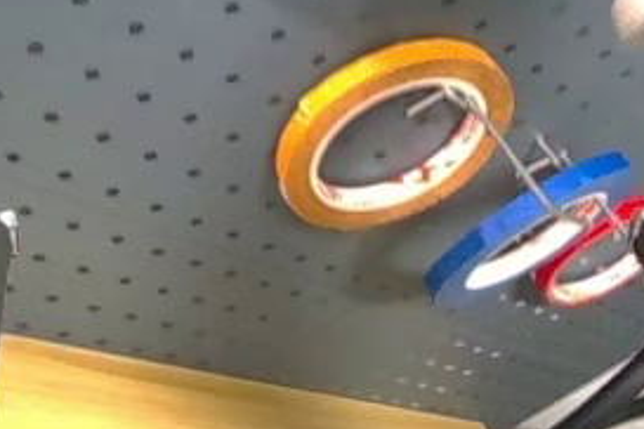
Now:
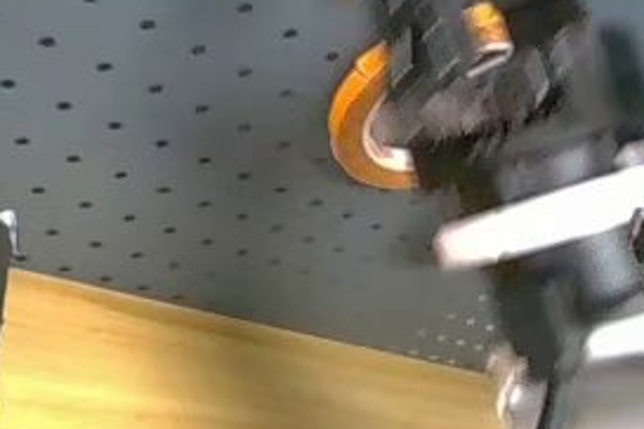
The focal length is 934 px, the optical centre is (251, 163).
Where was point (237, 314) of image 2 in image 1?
[197, 365]
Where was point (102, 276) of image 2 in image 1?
[60, 332]
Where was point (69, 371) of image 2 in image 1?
[29, 428]
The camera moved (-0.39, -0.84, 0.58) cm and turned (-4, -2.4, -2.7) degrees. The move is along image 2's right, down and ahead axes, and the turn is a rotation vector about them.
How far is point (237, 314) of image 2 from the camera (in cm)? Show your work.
In image 1: (197, 365)
Lens distortion: small
Corrected for the turn = (197, 365) rotated by (4, 2.4, 2.7) degrees = (229, 296)
Disparity in y = 296 - 314 = -18 px
Pixels from centre = 296 - 163 = 133 px
Depth = (focal length * move down - pixels from centre * move ahead) / disparity = (934 * (-0.84) - 133 * 0.58) / (-18) = (-784.56 - 77.14) / (-18) = -861.7 / (-18) = 47.9 cm
